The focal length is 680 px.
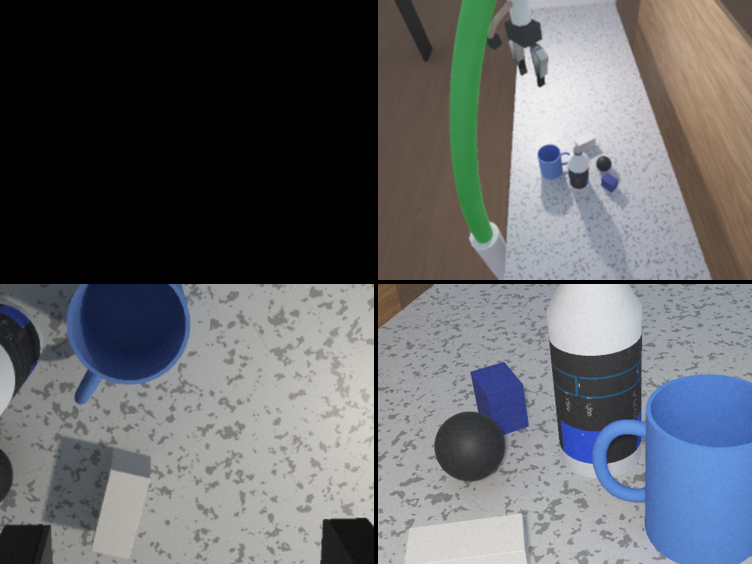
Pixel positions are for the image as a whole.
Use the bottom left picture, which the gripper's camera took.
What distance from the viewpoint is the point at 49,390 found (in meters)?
0.567

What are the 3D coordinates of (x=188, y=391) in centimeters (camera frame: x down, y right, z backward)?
(-2.7, 0.1, -57.2)

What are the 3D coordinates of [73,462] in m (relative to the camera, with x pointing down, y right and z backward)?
(0.033, -0.098, -0.588)

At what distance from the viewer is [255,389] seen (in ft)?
1.881

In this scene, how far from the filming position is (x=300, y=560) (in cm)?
62.6

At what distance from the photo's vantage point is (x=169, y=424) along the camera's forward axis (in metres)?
0.580

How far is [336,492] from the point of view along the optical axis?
606mm

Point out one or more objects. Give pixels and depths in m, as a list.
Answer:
- block (122, 504): 0.549 m
- mug (128, 322): 0.547 m

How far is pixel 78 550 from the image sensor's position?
24.20 inches

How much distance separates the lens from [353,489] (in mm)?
606

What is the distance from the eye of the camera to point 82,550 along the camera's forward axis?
2.017ft
